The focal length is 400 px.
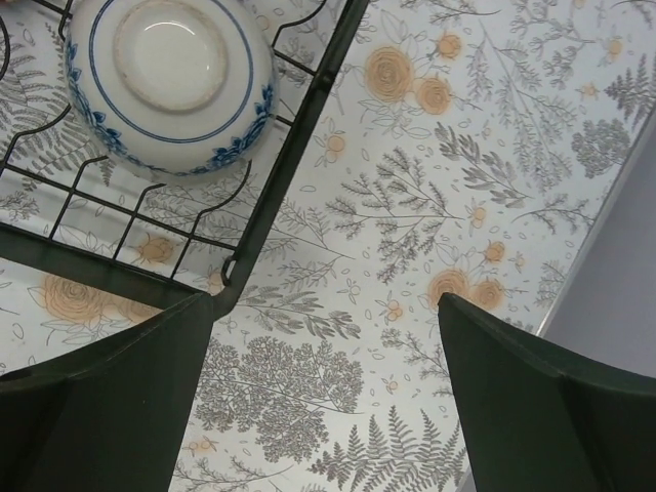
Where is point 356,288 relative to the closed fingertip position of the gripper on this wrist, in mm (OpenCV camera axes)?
(23, 11, 171)

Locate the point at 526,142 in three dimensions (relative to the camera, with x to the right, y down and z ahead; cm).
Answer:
(16.9, -9.2, 34.2)

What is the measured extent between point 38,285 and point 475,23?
365mm

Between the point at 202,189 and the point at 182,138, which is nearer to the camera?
the point at 182,138

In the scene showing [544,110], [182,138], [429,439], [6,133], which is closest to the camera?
[182,138]

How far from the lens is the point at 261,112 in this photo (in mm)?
217

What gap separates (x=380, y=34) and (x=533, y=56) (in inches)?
5.40

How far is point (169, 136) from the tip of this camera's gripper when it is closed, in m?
0.120

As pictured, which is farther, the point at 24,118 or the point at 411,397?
the point at 411,397

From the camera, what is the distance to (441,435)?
36.9cm

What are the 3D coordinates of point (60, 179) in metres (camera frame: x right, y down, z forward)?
(-0.168, -0.044, 0.250)

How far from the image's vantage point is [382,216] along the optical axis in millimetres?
316

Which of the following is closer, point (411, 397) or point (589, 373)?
point (589, 373)

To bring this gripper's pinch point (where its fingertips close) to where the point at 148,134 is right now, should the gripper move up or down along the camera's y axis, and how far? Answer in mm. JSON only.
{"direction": "up", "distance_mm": 76}

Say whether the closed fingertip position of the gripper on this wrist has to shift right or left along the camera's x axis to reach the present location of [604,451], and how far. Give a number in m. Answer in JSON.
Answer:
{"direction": "right", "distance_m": 0.043}

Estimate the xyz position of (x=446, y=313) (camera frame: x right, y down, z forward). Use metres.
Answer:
(0.041, 0.022, 0.140)

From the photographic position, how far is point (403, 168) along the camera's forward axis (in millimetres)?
314

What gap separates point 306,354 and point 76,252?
0.578 ft

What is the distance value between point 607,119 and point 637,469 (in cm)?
39.8

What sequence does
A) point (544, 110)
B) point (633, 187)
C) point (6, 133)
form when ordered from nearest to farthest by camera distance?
point (6, 133), point (544, 110), point (633, 187)

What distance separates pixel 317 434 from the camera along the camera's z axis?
1.090 ft

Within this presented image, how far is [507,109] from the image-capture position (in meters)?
0.331

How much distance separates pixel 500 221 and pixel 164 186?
27.1 centimetres

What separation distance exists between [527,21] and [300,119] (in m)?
0.220

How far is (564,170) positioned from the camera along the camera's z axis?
358 mm

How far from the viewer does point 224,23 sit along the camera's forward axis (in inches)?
7.69

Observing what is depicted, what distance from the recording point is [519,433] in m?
0.086
